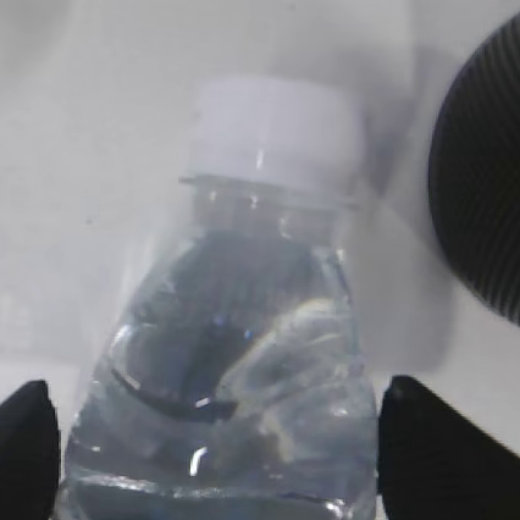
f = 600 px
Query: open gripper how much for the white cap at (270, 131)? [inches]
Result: 0.9in
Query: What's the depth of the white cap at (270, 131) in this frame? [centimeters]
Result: 13.9cm
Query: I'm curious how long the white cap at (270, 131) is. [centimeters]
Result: 4.0cm
